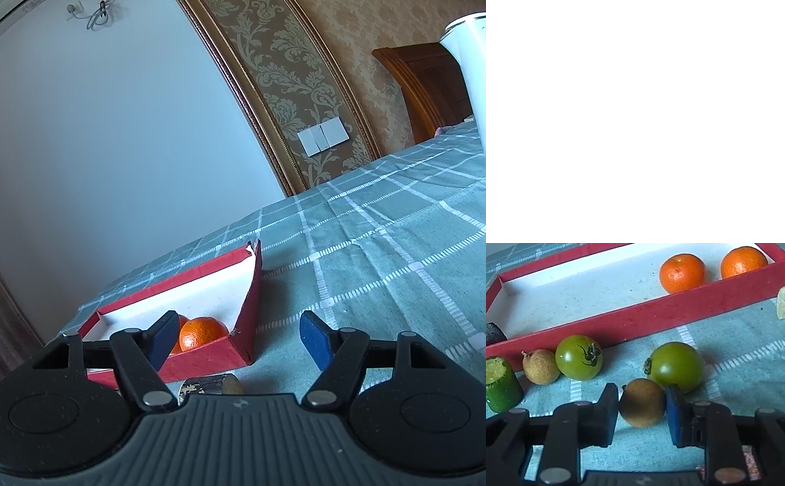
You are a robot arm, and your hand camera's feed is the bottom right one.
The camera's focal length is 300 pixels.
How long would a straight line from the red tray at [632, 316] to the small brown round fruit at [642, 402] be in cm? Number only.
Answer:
8.7
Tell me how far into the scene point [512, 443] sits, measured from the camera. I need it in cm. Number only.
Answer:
8.0
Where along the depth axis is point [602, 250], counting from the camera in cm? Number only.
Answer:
37.2
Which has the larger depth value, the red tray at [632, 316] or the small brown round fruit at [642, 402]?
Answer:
red tray
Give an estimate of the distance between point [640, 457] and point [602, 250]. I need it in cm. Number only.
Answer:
29.5
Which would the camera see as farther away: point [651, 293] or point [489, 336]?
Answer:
point [651, 293]
